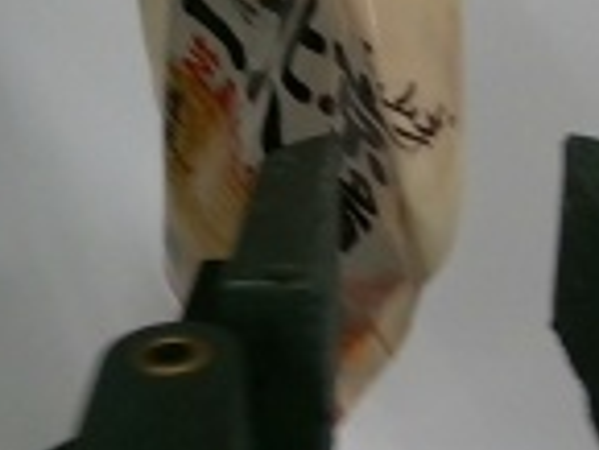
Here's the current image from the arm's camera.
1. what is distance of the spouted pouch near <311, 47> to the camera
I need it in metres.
About 0.102 metres.
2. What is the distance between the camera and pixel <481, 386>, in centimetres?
About 27.7 centimetres.
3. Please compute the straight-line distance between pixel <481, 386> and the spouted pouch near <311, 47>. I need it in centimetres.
About 19.7 centimetres.
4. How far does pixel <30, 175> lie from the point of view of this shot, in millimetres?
About 310 millimetres.
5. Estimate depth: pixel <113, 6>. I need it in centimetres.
About 34.9 centimetres.
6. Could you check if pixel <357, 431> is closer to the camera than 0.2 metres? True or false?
False.
